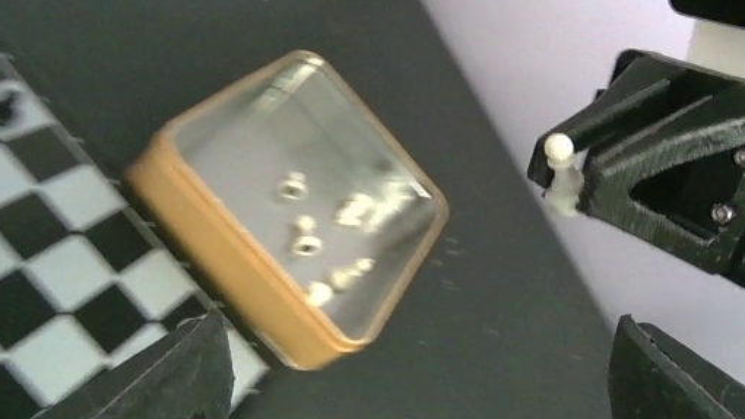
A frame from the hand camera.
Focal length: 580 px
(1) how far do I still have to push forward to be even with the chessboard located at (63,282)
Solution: Moving straight along its axis, the tool tip reaches the level of the chessboard located at (63,282) after 0.159 m.
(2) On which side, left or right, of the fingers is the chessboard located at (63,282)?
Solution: For alignment with the chessboard located at (63,282), the direction of travel is left.
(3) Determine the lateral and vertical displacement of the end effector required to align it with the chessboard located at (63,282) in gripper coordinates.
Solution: The in-plane displacement from the gripper axis to the chessboard located at (63,282) amounts to 0.185 m to the left and 0.113 m down.
